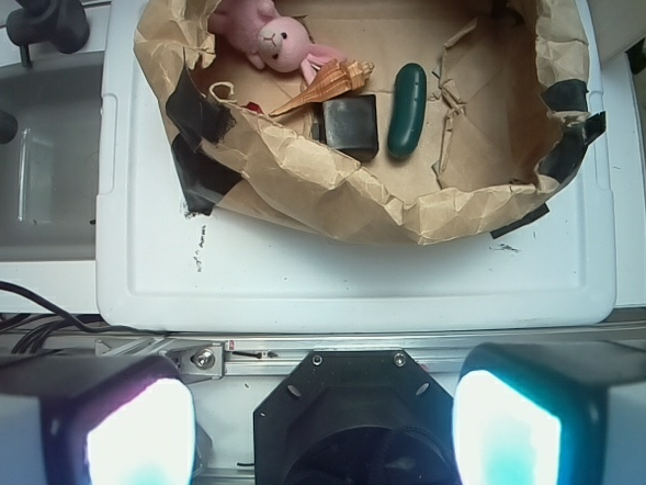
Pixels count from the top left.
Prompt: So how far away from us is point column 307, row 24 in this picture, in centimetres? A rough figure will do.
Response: 27 centimetres

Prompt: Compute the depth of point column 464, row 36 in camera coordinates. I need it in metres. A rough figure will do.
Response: 0.28 metres

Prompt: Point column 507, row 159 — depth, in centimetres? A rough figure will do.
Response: 27 centimetres

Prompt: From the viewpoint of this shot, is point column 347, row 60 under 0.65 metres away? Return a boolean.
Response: True

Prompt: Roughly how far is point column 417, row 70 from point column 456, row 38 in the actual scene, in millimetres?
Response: 47 millimetres

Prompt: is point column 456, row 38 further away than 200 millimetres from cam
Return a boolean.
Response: True

